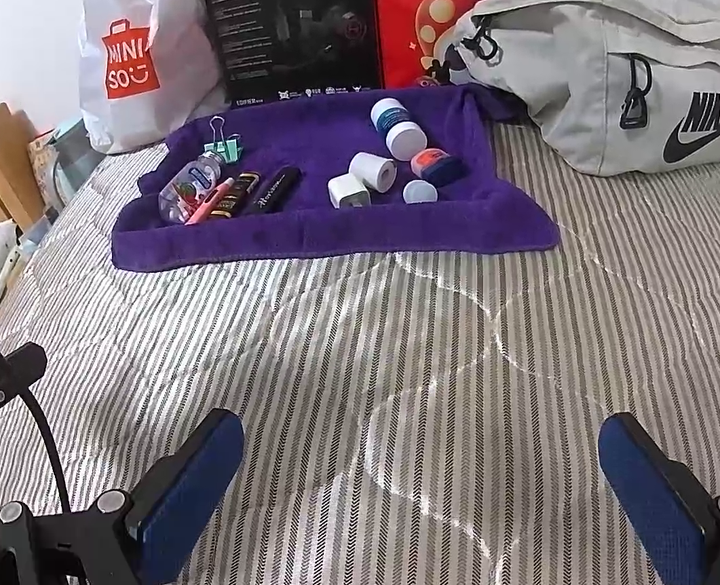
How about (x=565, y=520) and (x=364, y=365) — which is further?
(x=364, y=365)

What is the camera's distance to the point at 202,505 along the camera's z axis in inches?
3.41

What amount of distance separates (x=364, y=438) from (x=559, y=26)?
1.128 ft

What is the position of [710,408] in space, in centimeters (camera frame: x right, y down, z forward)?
(21.7, 7.5, 18.6)

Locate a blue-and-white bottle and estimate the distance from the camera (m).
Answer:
(398, 125), 0.357 m

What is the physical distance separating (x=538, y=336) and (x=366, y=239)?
0.458 feet

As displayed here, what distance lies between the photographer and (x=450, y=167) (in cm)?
33.8

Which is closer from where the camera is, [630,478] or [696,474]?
[630,478]

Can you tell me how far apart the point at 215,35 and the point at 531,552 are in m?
0.590

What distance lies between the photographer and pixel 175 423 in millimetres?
248

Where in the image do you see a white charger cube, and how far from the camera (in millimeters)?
(347, 192), 317 millimeters

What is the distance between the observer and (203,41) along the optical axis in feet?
1.427

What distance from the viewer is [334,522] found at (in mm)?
197

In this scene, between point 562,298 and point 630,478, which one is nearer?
point 630,478

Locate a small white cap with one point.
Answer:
[419,192]

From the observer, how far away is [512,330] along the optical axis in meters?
0.252

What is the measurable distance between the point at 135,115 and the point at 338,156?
303 mm

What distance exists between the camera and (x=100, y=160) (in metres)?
0.559

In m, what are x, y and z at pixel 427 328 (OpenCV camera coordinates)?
(0.043, 0.023, 0.265)

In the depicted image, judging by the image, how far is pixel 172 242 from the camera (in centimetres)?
32.3
